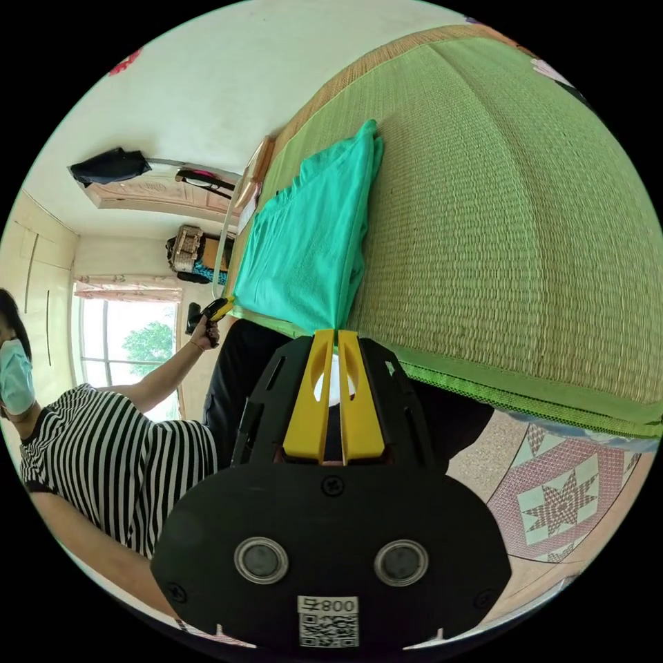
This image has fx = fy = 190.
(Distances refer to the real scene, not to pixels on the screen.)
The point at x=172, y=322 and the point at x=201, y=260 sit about 117.4 cm from each other.
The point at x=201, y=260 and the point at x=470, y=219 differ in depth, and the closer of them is the point at x=470, y=219.
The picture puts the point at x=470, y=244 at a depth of 11.5 cm.
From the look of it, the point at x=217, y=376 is 46.0 cm from the camera.
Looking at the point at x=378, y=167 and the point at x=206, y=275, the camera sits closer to the point at x=378, y=167.
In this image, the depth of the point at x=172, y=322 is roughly 227.6 cm.
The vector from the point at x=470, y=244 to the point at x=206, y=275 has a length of 270.1 cm.
